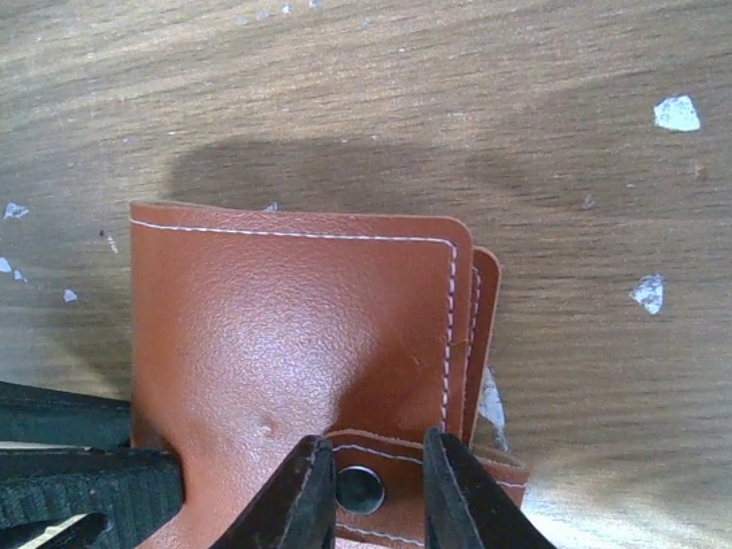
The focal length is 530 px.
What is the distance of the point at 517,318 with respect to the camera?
0.101 metres

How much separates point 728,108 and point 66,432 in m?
0.148

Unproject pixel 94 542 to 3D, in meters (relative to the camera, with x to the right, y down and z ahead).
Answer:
(-0.054, 0.053, 0.103)

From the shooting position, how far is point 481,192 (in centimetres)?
10.0

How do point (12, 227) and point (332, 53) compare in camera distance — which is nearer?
point (332, 53)

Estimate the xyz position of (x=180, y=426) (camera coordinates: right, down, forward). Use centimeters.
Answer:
(-3.9, 3.2, 11.2)

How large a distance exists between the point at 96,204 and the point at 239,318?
0.186ft

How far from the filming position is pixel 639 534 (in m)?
0.100

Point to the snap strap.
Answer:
[498, 470]

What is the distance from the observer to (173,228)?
10.4 cm

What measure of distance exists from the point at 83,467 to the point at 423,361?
0.224 ft

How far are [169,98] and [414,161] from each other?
58 millimetres

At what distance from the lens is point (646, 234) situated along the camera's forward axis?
9.2 cm

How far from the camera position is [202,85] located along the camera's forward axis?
0.379 feet

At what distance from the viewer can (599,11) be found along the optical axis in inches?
3.51

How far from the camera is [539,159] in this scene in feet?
0.314

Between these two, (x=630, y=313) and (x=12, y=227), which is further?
(x=12, y=227)
